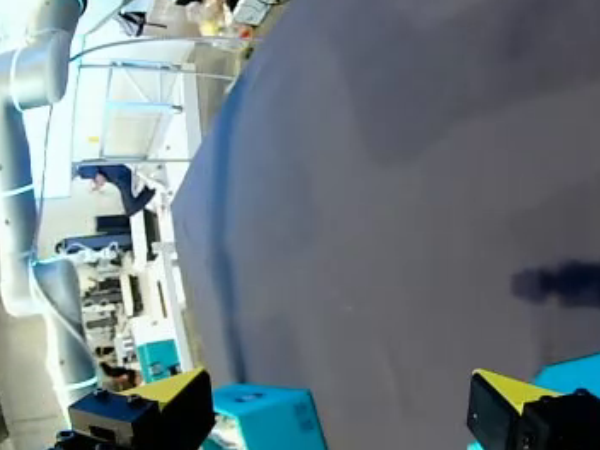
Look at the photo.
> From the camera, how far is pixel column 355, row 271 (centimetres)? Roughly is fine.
about 46 cm
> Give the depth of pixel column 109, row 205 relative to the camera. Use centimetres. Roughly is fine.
about 464 cm
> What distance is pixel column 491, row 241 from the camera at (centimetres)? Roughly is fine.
about 30 cm
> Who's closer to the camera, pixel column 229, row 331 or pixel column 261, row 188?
pixel column 261, row 188
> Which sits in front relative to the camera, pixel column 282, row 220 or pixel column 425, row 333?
pixel column 425, row 333
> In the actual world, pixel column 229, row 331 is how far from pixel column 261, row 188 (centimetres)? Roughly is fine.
about 39 cm
